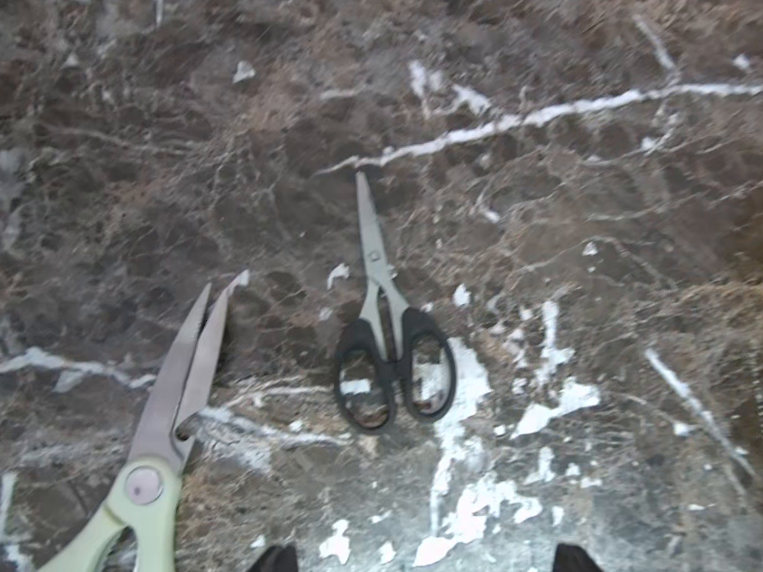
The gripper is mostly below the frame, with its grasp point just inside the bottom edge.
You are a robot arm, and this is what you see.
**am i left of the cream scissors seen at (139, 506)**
nope

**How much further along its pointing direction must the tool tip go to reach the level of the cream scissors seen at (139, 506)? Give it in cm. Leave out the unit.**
6.4

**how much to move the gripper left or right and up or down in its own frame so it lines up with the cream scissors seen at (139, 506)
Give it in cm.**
12.2 left, 5.4 down

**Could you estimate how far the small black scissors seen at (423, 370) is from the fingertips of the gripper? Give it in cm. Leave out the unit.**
11.2

